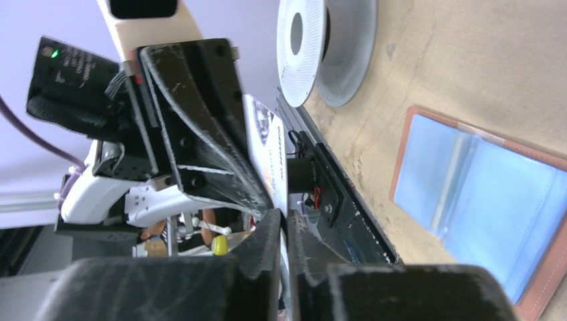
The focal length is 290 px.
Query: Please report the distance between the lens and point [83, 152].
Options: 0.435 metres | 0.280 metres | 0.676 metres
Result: 0.676 metres
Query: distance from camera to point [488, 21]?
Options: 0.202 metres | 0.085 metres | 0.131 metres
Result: 0.202 metres
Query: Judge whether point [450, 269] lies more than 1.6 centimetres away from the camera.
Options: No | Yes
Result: Yes
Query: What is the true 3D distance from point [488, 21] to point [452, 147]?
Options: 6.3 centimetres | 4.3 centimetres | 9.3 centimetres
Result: 9.3 centimetres
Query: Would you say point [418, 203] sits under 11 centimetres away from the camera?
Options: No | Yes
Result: No
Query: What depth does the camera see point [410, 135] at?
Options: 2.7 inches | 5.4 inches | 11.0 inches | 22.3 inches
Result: 11.0 inches
